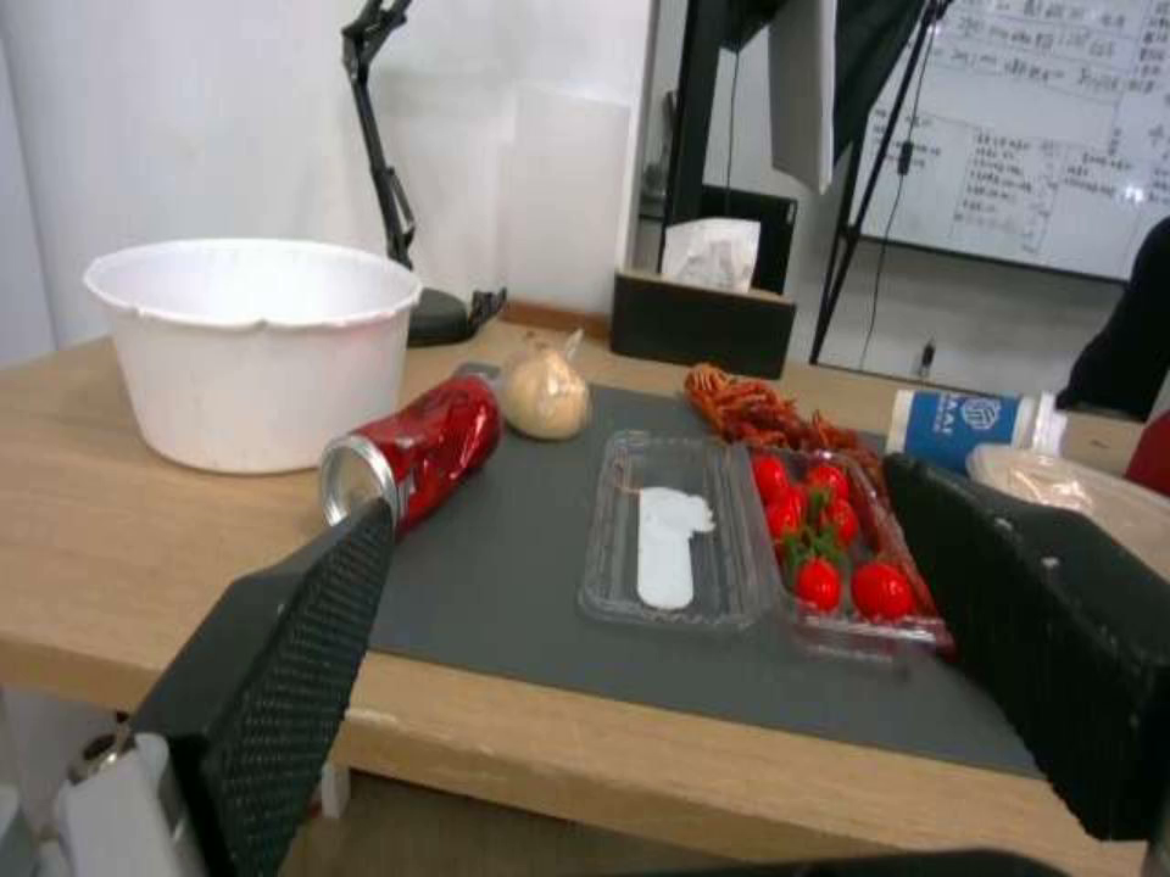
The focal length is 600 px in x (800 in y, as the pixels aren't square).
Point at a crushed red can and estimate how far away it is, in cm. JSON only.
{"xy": [408, 458], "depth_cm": 35.7}
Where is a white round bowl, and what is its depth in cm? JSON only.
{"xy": [262, 348], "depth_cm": 37.9}
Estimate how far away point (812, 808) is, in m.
0.25
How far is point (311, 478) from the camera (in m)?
0.43
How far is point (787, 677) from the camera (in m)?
0.32
